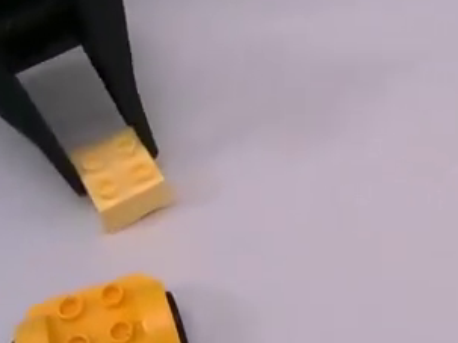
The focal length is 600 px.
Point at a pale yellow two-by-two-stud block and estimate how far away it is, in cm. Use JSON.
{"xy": [126, 183], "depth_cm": 26.2}
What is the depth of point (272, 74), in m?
0.338
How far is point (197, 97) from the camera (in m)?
0.323
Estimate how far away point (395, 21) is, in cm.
37.5
